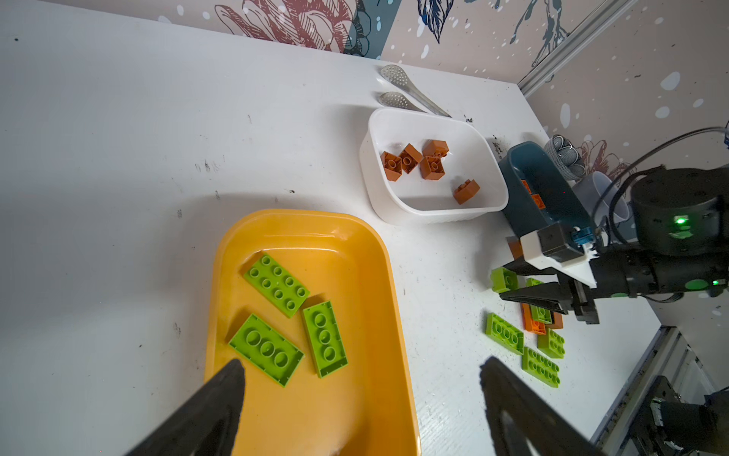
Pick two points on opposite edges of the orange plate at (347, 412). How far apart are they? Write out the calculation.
Real span ≈ 16.2 cm
Edge pixels: (208, 333), (402, 333)
Apparent span = 402 - 208 = 194 px
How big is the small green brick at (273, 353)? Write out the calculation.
Real span ≈ 6.3 cm
Edge pixels: (240, 328), (294, 370)
Apparent span = √((294 - 240)² + (370 - 328)²) = 68 px
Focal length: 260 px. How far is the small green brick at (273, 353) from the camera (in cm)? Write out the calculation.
Distance from the camera = focal length × real span / apparent span = 260 × 6.3 / 68 = 24.1 cm
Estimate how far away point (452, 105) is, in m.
0.588
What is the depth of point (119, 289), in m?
0.222
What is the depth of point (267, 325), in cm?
24.5
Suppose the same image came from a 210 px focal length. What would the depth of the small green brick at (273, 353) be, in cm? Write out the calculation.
Distance from the camera = focal length × real span / apparent span = 210 × 6.3 / 68 = 19.5 cm
